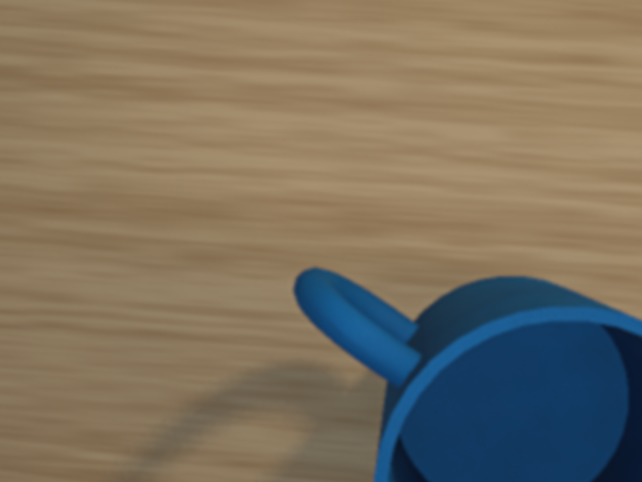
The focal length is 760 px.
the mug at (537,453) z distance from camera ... 0.247 metres
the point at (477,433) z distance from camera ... 0.249 metres
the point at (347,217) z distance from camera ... 0.256 metres
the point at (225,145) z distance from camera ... 0.260 metres
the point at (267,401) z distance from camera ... 0.261 metres
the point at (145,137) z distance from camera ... 0.263 metres
